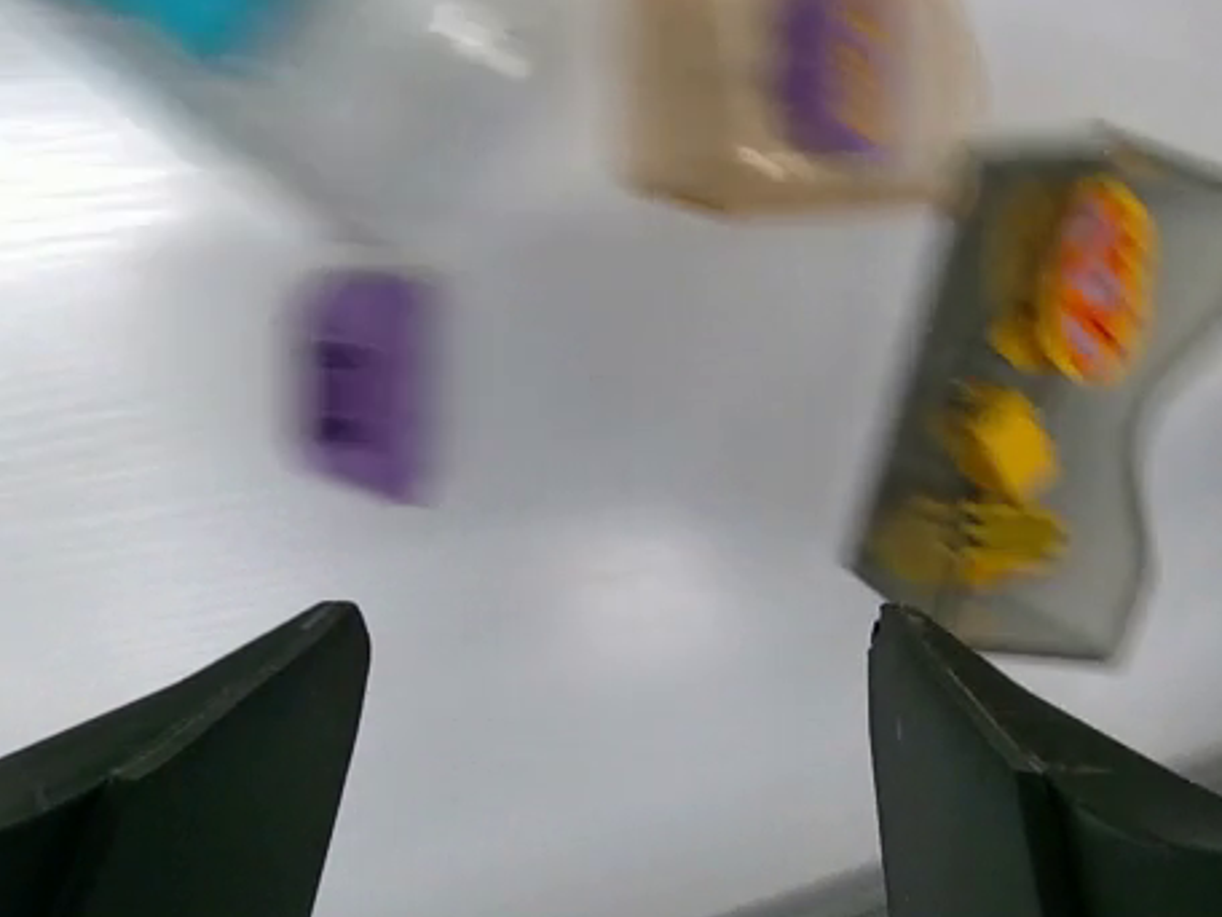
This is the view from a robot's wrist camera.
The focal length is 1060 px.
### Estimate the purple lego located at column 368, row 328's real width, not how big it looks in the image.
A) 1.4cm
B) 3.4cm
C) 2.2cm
B) 3.4cm

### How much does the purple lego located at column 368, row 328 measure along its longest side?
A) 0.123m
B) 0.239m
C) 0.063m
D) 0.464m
C) 0.063m

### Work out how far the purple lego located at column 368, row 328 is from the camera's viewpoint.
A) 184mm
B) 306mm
B) 306mm

